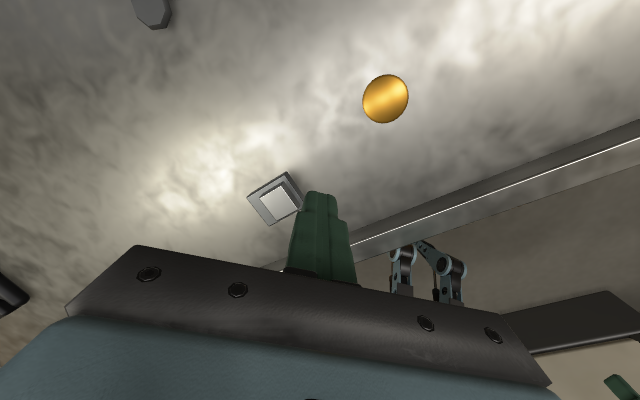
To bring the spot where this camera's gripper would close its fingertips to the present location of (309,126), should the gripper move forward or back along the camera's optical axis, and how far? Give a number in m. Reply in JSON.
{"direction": "forward", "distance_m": 0.264}

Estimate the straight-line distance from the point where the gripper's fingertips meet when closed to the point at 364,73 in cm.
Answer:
31.5

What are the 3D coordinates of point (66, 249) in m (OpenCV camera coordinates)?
(-0.689, 0.134, 0.616)

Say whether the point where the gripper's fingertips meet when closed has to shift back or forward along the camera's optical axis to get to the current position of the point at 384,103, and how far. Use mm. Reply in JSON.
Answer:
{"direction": "forward", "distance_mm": 228}

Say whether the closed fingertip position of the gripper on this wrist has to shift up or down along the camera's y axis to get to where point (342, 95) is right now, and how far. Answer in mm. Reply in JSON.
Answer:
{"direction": "up", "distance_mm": 183}

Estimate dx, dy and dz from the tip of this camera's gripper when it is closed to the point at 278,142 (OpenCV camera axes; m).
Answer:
(-0.079, -0.114, 0.282)

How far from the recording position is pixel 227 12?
35.9 centimetres

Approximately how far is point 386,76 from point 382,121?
0.07 metres

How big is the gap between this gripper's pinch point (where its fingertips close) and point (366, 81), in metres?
0.31

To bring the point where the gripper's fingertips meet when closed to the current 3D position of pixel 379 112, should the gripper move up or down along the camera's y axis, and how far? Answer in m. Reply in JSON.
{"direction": "up", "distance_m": 0.153}

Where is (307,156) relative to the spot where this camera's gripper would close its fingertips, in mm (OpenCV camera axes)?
(-23, -88, 287)

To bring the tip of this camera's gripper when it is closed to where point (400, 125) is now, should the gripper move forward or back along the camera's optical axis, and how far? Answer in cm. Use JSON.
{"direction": "forward", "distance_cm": 24.7}

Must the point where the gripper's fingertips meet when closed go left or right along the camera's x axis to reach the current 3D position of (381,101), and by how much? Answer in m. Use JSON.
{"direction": "right", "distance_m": 0.104}

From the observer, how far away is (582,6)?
12.32 inches

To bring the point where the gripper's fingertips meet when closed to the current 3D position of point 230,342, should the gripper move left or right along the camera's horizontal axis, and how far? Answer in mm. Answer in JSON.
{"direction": "left", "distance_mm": 17}

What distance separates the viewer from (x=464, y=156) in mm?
410

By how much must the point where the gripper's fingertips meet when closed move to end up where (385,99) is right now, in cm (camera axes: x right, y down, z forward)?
(11.0, -17.1, 22.6)

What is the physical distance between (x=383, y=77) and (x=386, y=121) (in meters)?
0.07

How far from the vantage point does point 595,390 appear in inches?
45.13

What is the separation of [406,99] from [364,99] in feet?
0.23
